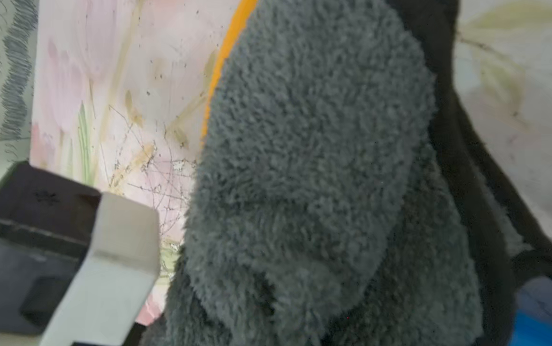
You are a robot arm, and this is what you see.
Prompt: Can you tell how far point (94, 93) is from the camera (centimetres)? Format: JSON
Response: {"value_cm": 32.4}

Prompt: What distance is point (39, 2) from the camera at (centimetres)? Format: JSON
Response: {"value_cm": 39.0}

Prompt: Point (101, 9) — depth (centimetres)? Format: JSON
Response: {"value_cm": 29.4}

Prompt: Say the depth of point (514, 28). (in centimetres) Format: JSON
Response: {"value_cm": 11.6}

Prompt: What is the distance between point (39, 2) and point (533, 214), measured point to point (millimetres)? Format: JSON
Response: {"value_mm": 527}

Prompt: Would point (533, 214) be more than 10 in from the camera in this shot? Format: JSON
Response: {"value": false}

